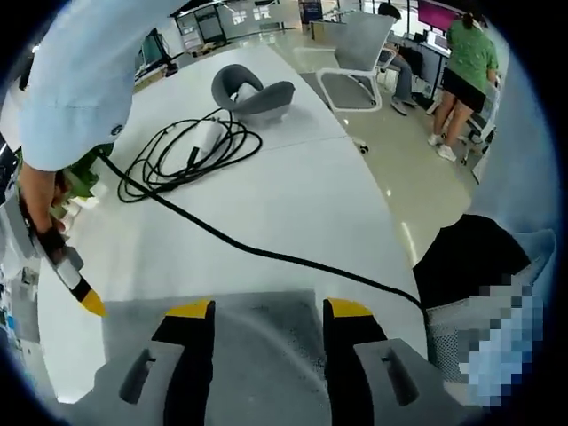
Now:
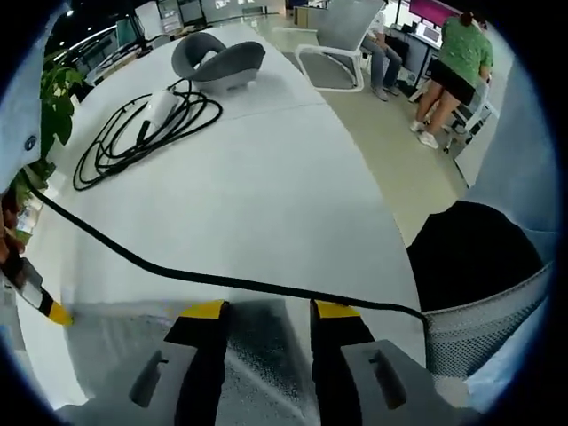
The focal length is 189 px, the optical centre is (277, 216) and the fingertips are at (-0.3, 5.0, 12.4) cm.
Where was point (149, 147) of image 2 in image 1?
[200, 171]
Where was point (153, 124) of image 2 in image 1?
[202, 151]
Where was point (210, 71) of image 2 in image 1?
[251, 107]
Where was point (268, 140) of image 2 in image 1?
[302, 170]
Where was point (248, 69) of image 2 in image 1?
[283, 105]
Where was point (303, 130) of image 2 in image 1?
[330, 162]
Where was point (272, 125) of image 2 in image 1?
[305, 157]
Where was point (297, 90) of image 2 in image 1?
[323, 123]
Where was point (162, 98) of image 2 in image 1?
[209, 128]
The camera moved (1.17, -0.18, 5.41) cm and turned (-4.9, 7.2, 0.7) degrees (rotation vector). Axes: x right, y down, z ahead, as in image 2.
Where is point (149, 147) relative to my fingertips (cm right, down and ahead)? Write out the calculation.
Match in image 1: (200, 171)
Lens distortion: too large to triangulate
Estimated depth ≈ 18.5 cm
Right of the camera ≈ -15.9 cm
Down from the camera ≈ -8.5 cm
Offset = (right, down, depth) − fingertips = (-15.9, -8.5, 18.5) − (-0.3, 5.0, 12.4) = (-15.6, -13.5, 6.1) cm
Between the fingers? no
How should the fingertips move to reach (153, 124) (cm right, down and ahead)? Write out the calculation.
Match in image 1: (202, 151)
Lens distortion: too large to triangulate
Estimated depth ≈ 19.5 cm
Right of the camera ≈ -16.8 cm
Down from the camera ≈ -12.5 cm
Offset = (right, down, depth) − fingertips = (-16.8, -12.5, 19.5) − (-0.3, 5.0, 12.4) = (-16.5, -17.5, 7.1) cm
Between the fingers? no
